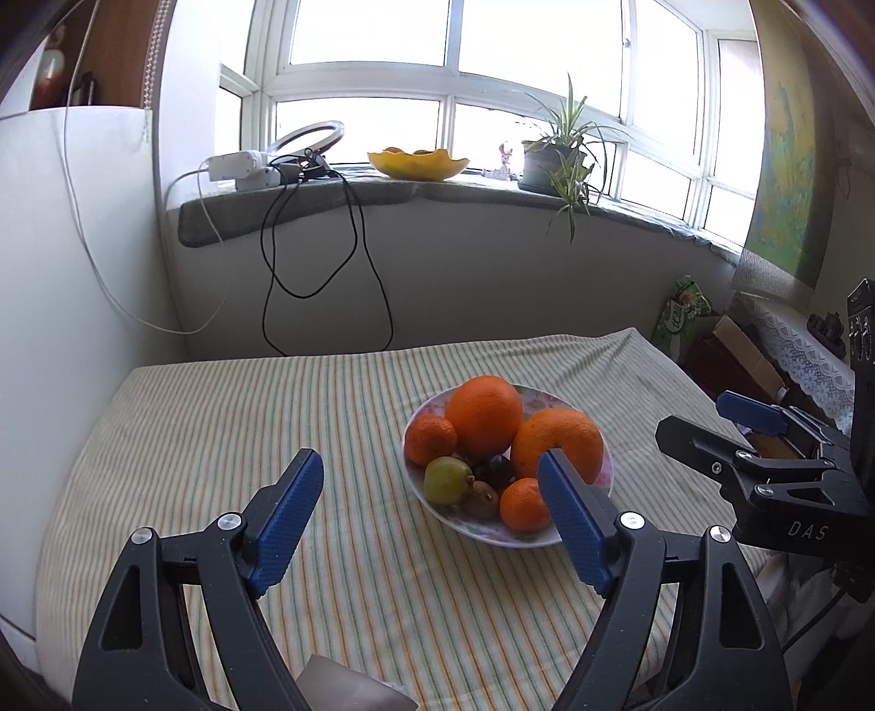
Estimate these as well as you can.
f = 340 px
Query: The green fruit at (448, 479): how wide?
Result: Approximately 3.3 centimeters
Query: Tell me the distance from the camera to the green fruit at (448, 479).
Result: Approximately 20.8 centimeters
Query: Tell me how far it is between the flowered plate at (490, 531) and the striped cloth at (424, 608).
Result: Approximately 6.9 centimeters
